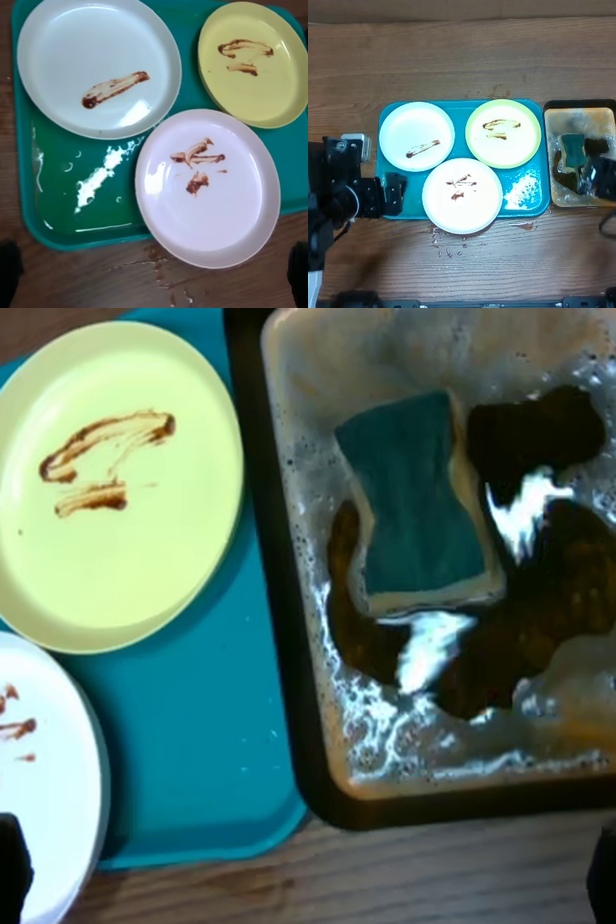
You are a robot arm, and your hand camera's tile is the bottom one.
* **Euclidean distance to the sponge at x=417, y=499 from fingertips:** 19 cm
